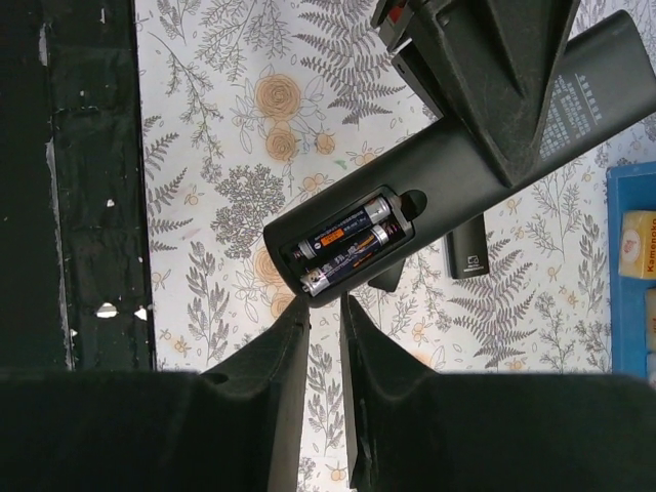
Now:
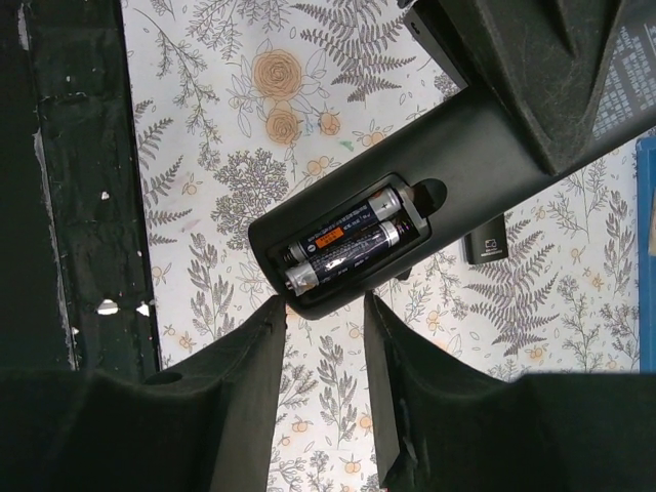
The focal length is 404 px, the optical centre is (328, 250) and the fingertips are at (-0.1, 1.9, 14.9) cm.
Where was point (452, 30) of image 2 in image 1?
[430, 74]
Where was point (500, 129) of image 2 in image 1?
[468, 151]
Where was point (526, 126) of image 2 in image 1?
[488, 149]
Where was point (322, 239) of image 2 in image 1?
[326, 238]
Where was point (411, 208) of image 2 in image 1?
[399, 213]
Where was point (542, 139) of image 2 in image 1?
[501, 159]
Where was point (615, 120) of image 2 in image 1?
[557, 145]
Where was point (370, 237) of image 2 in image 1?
[365, 237]
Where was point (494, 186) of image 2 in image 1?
[465, 195]
